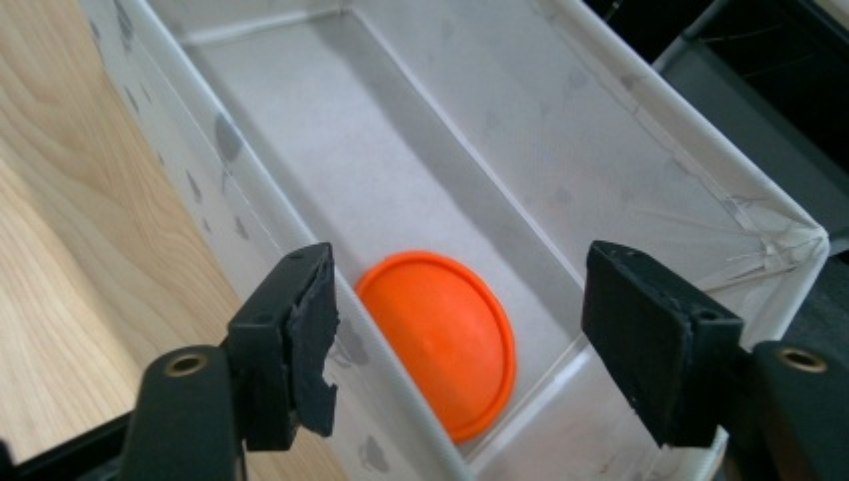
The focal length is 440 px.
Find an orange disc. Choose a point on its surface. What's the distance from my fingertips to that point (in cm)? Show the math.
Where the fingertips would meet: at (458, 265), depth ≈ 11.2 cm
Orange disc: at (441, 337), depth ≈ 36.0 cm
Forward = object depth - fingertip depth = 36.0 - 11.2 = 24.8 cm
Right of the fingertips ≈ 0.6 cm
Down from the fingertips ≈ 7.4 cm
Total distance = √(forward² + right² + down²) = √(24.8² + 0.6² + 7.4²) = 25.9 cm
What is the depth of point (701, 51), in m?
1.399
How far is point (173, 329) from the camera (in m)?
0.307
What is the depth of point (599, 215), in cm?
38.8
